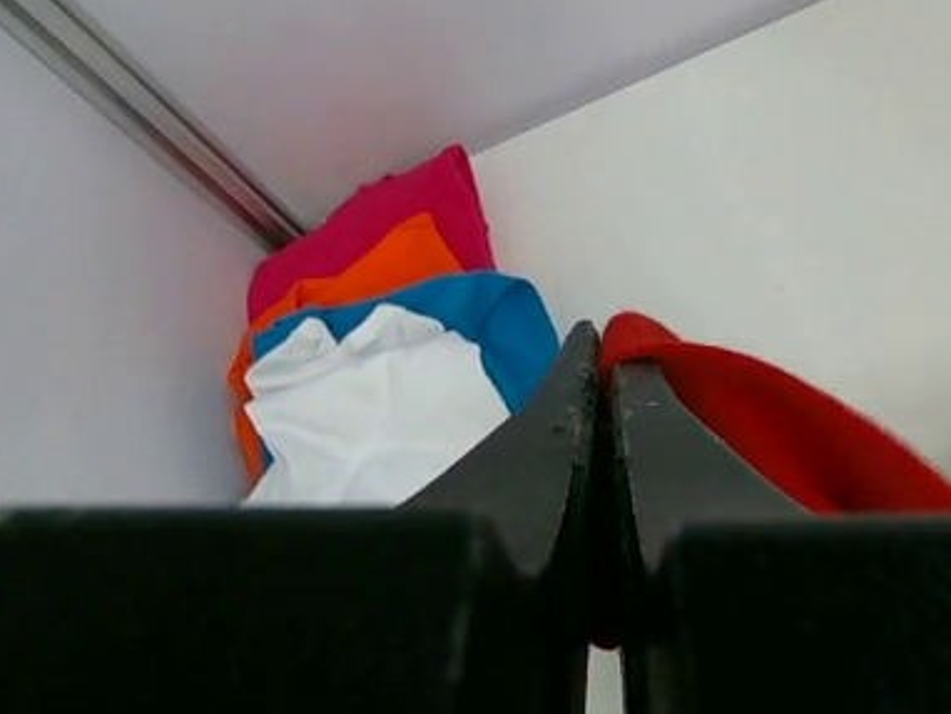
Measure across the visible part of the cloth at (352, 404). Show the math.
Real size: about 15.8 cm
Edges: (250, 404), (504, 404)
Apparent size = 504 - 250 = 254 px
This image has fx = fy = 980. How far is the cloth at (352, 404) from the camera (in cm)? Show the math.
Depth = focal length * real size / apparent size = 980 * 15.8 / 254 = 61.0 cm
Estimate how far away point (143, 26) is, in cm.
63.8
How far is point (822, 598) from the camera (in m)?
0.033
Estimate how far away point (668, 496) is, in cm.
8.2
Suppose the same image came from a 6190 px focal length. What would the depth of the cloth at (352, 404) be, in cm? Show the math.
Depth = focal length * real size / apparent size = 6190 * 15.8 / 254 = 385.0 cm
